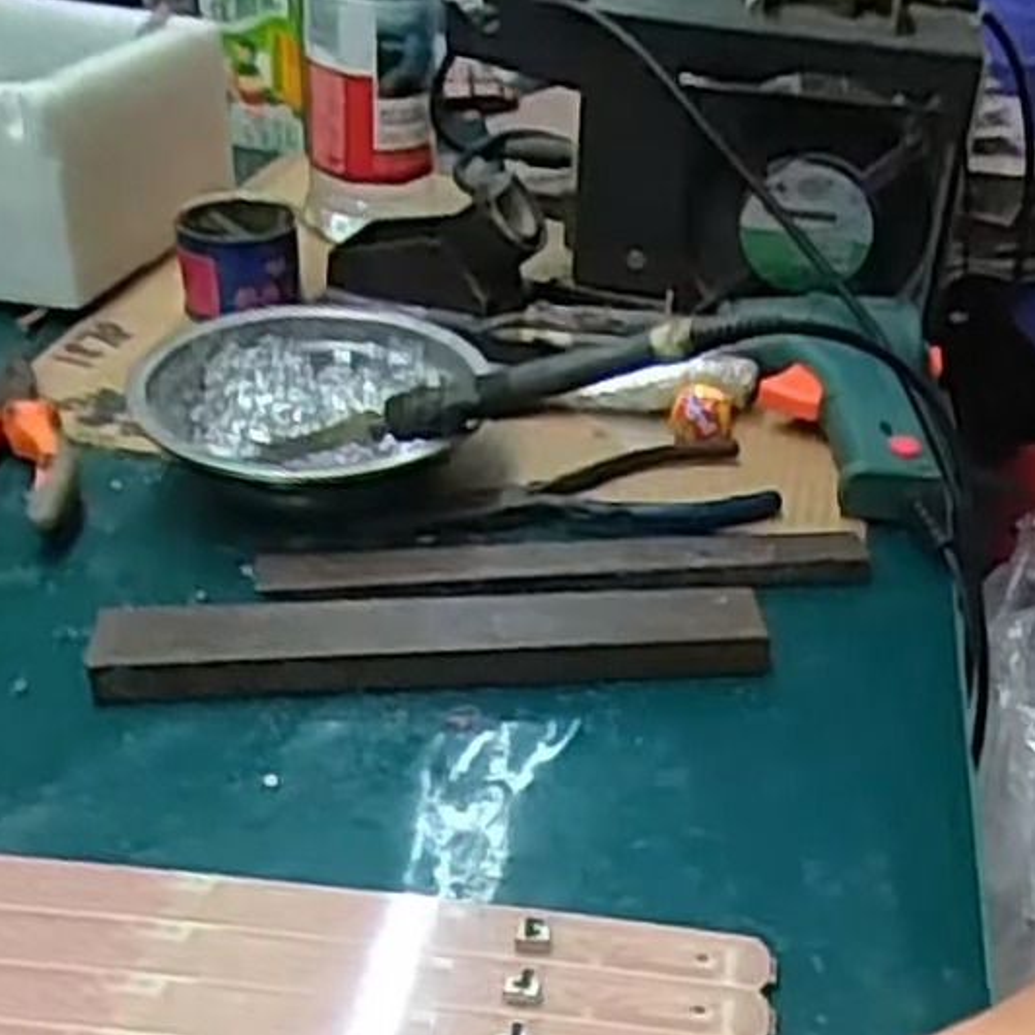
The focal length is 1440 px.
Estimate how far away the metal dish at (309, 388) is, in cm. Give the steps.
Edge pixels: (136, 367), (492, 367)
Physical size ≈ 13.3 cm
Apparent size = 492 - 136 = 356 px
Distance = focal length · physical size / apparent size = 1440 · 13.3 / 356 = 53.8 cm
